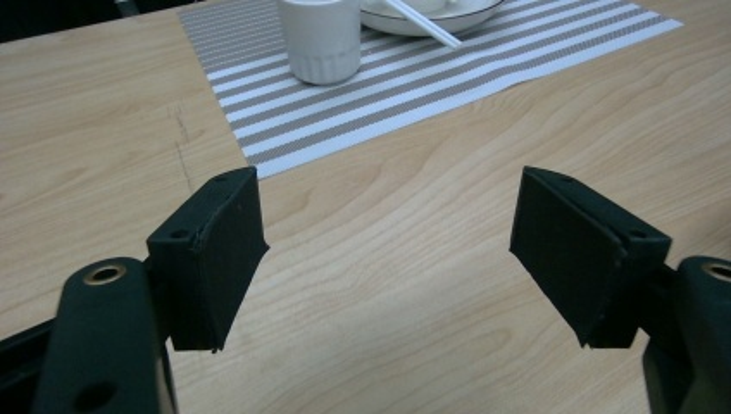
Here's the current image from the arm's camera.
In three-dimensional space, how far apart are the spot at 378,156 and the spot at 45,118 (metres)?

Around 0.271 metres.

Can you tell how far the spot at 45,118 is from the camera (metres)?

I'd estimate 0.298 metres.

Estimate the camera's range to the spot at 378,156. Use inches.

Close to 10.3 inches.

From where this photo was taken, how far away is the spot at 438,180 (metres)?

Around 0.246 metres.

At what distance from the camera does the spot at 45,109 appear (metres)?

Its depth is about 0.306 metres.

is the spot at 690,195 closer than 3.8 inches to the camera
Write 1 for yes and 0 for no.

0

